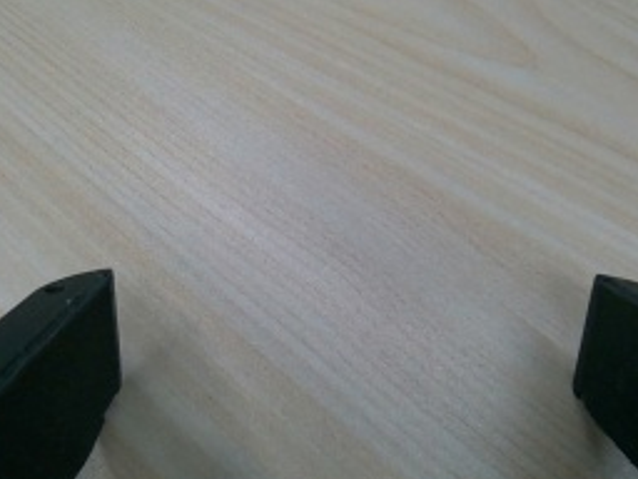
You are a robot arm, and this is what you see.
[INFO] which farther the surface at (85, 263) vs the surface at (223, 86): The surface at (223, 86).
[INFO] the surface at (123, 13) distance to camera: 150 mm.
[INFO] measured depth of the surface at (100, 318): 78 mm.
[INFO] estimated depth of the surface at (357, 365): 105 mm.
